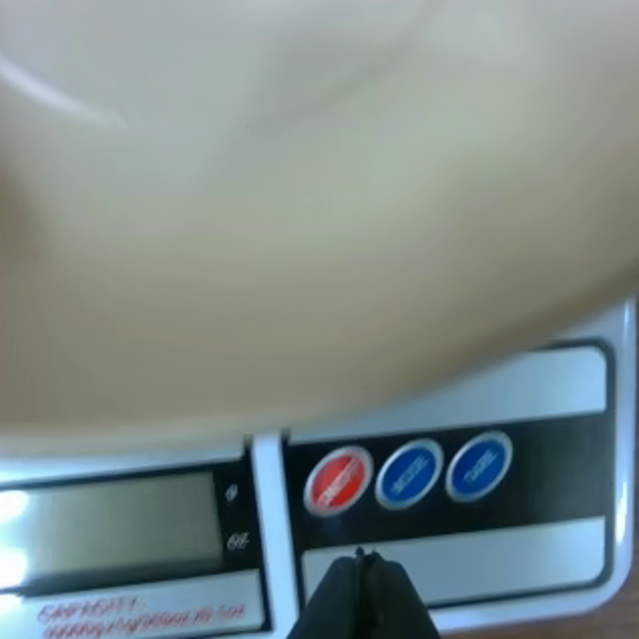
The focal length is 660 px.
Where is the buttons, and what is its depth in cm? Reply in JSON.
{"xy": [410, 473], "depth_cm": 13.2}
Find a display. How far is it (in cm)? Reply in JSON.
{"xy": [85, 533], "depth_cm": 12.7}
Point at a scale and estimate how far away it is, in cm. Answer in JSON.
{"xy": [33, 633], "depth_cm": 12.9}
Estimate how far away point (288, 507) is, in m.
0.131
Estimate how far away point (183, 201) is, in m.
0.099
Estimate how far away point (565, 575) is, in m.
0.141
